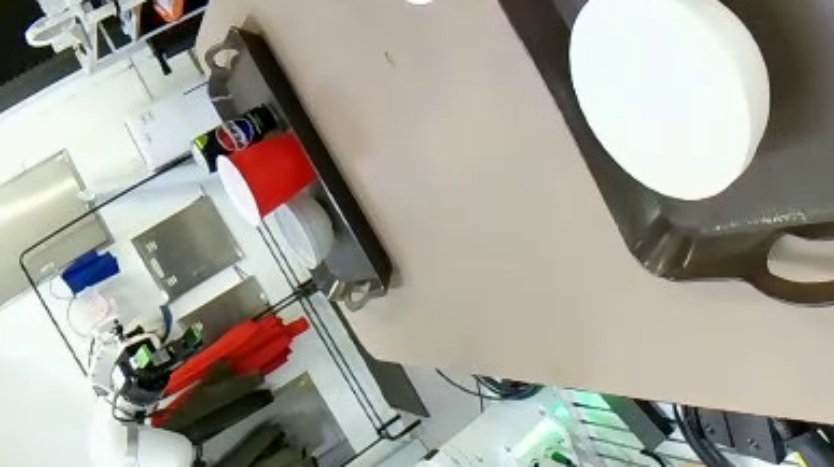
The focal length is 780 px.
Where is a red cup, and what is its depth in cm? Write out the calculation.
Location: (261, 175)
Edges: (252, 146), (281, 204)
Apparent span = √((281 − 252)² + (204 − 146)²) = 65 px
Actual span ≈ 8.2 cm
Depth = focal length × actual span / apparent span = 780 × 8.2 / 65 = 98.4 cm
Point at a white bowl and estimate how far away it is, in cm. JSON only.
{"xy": [669, 72], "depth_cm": 34.1}
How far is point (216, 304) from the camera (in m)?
3.842
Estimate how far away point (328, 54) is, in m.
0.780
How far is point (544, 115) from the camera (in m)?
0.542
